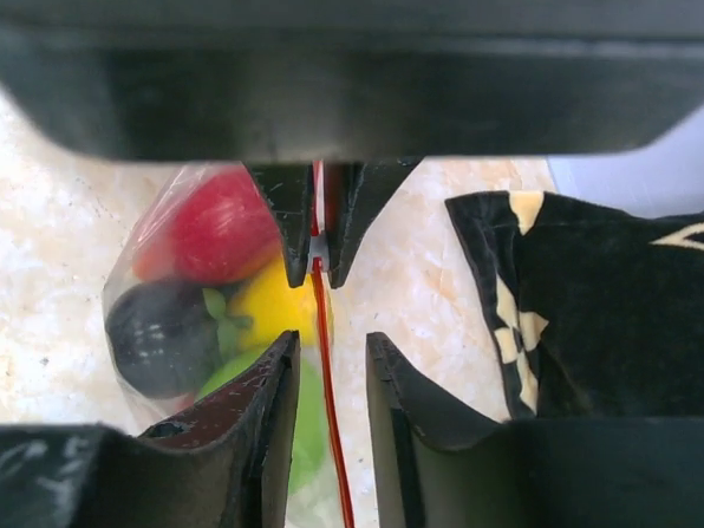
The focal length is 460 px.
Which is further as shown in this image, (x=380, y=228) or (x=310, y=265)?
(x=380, y=228)

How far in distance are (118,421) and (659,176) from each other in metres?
0.64

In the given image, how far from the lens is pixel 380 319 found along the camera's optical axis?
45.3 centimetres

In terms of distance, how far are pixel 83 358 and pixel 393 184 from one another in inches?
11.82

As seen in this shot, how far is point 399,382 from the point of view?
9.8 centimetres

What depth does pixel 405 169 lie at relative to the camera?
119 millimetres

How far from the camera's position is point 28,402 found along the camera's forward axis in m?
0.30

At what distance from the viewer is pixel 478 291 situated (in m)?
0.52

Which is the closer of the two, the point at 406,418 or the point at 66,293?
the point at 406,418

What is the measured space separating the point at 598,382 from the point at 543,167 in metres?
0.33

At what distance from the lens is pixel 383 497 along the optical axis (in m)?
0.10

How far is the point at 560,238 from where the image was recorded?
0.52m

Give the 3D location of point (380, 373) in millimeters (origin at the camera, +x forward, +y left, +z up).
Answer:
(104, -7, -25)

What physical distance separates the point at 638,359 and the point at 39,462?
47.0 centimetres

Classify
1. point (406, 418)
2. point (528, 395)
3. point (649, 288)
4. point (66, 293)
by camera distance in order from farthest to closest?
1. point (528, 395)
2. point (649, 288)
3. point (66, 293)
4. point (406, 418)

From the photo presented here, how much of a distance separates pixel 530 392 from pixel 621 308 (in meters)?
0.14

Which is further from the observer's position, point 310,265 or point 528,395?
point 528,395

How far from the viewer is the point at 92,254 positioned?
34.7 centimetres

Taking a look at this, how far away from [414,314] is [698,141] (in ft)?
1.29

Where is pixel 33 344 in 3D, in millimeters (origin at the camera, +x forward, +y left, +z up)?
(314, 221, -56)

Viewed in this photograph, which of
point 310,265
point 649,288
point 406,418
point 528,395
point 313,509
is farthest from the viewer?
point 528,395

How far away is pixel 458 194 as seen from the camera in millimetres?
550

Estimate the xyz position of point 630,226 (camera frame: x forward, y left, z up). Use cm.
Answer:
(47.9, -28.7, 3.9)
